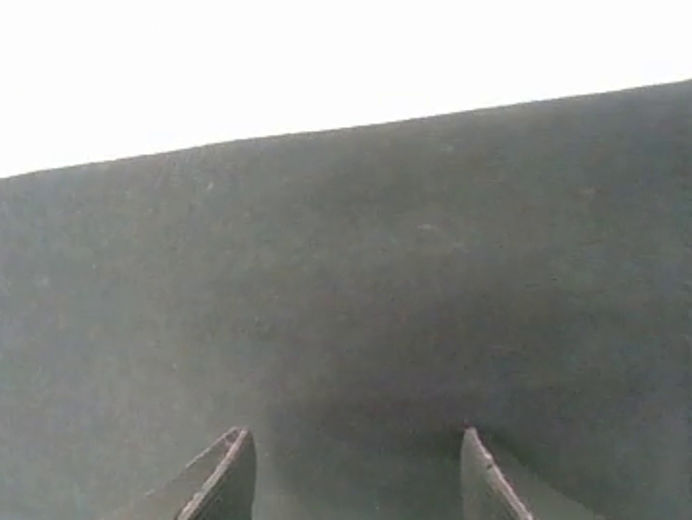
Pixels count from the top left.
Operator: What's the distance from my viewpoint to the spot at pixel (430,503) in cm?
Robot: 14.9
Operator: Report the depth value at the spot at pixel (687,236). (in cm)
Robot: 12.5
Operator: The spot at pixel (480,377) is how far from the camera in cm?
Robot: 14.0
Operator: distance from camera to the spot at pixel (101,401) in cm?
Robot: 17.6
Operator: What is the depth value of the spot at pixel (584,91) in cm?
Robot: 13.1
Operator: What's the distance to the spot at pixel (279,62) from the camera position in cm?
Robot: 15.0
